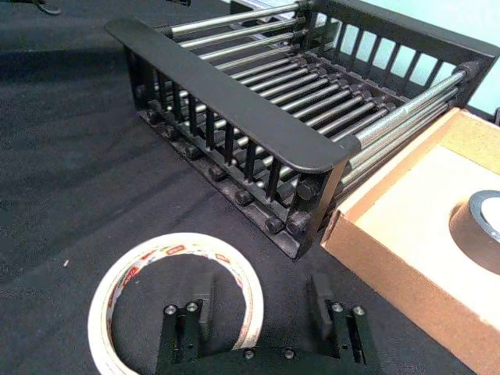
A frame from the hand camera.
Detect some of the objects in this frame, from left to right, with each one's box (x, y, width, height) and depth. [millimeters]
1. white tape roll: [88, 233, 176, 142]; 156 mm
2. black dish rack: [106, 0, 394, 259]; 312 mm
3. cardboard box: [322, 109, 178, 266]; 226 mm
4. brown tape roll: [449, 191, 51, 83]; 208 mm

